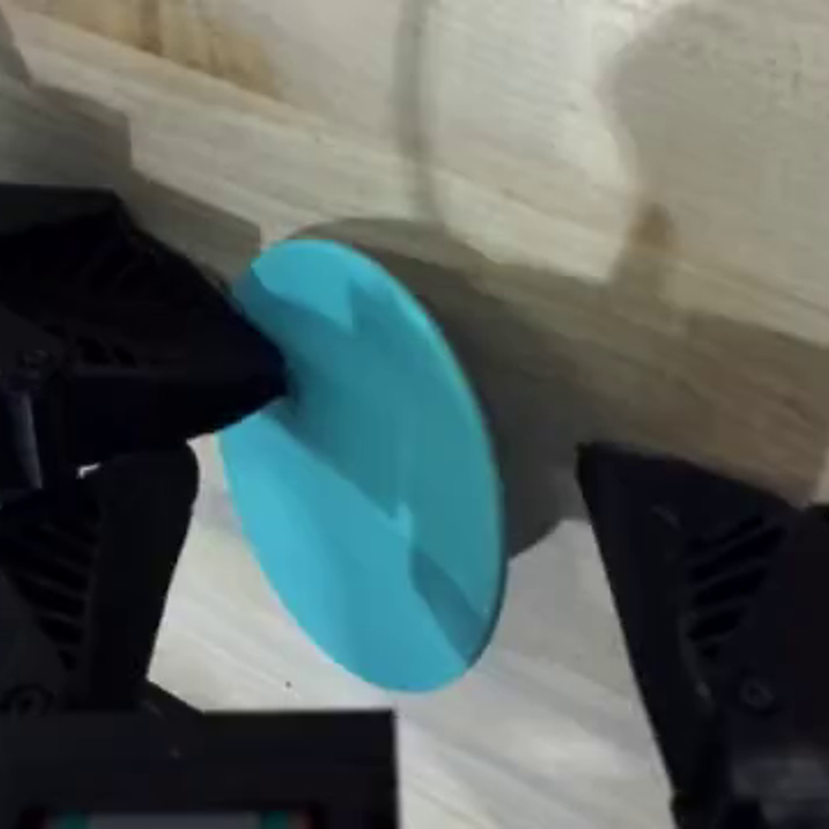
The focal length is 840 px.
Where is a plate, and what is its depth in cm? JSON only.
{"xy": [376, 489], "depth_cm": 20.3}
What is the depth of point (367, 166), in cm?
19.1
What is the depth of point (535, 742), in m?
0.280
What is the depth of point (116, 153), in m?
0.224
